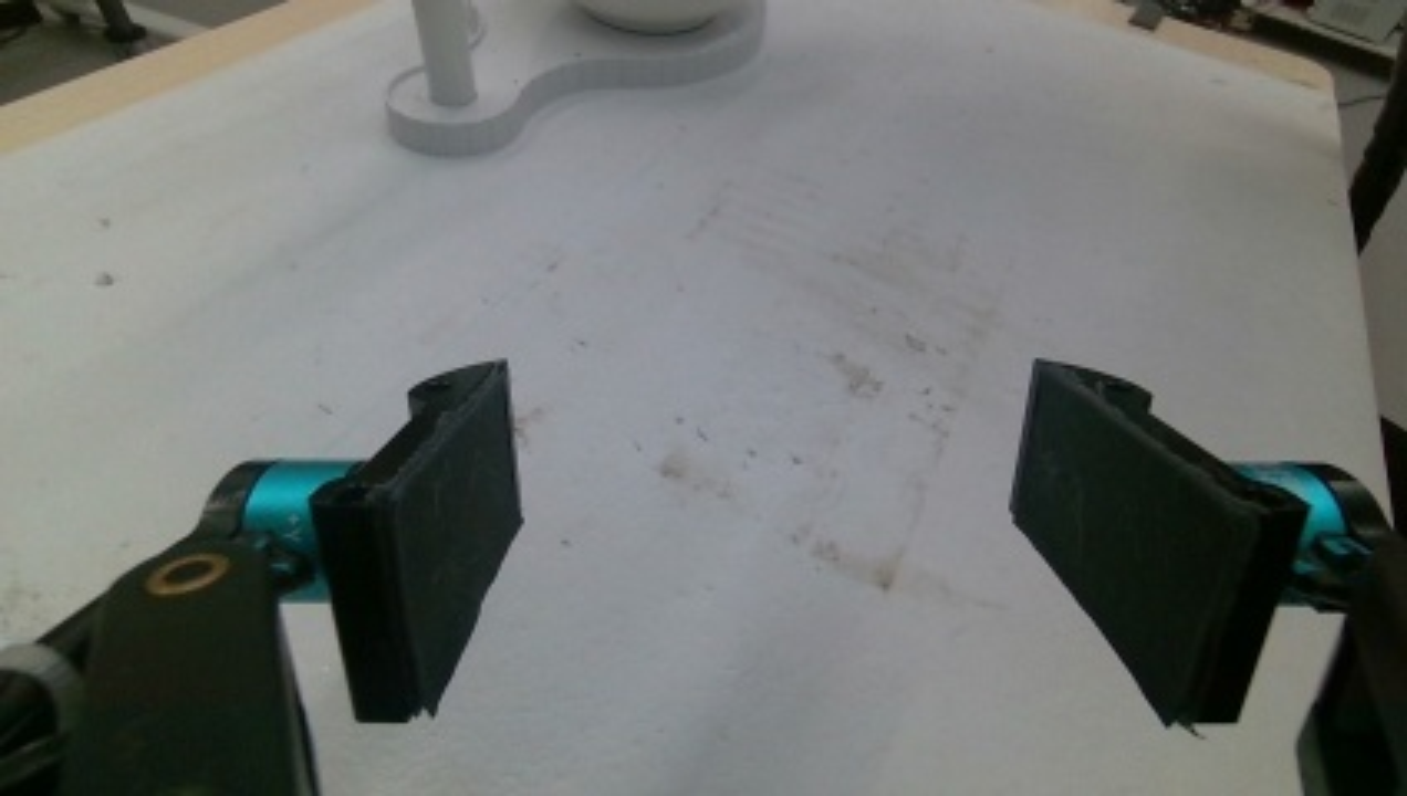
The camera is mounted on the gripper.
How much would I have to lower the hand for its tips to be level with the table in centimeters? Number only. 9.3
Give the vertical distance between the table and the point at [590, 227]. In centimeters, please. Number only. 0.0
